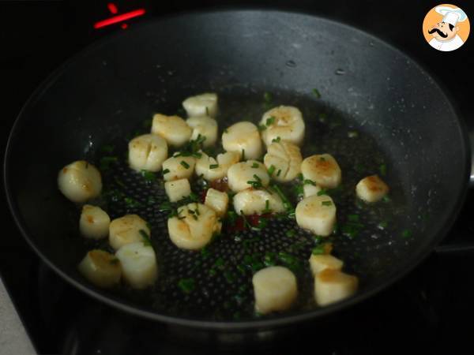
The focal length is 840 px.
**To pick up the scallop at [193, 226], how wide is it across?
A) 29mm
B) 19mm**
A)

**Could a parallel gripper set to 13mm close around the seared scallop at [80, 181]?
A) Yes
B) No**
B)

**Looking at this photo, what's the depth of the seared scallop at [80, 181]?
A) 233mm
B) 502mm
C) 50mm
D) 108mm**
B)

